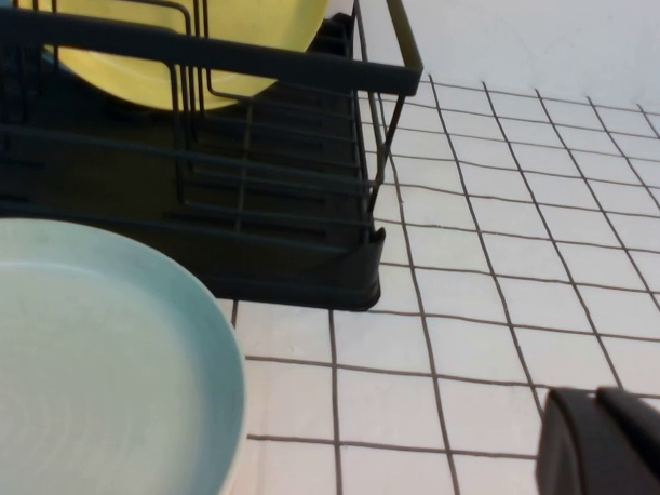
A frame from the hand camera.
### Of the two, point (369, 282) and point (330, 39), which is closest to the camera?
That would be point (369, 282).

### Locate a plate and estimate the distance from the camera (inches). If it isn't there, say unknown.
(83, 365), 11 in

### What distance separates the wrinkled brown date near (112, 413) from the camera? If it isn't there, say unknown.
unknown

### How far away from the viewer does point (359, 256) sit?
Roughly 13 in.

